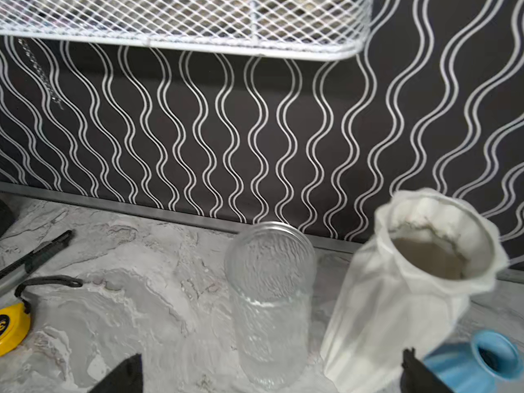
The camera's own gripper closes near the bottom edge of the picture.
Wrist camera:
How far in the gripper's pointing direction does the white vase at 405,303 lie beyond the fingertips?
[a] 6.7 centimetres [b] 9.6 centimetres
[a] 6.7 centimetres
Tell me the sideways distance I'd have to cover to line up with the white vase at 405,303.
[a] 7.7 centimetres to the left [b] 7.7 centimetres to the right
[b] 7.7 centimetres to the right
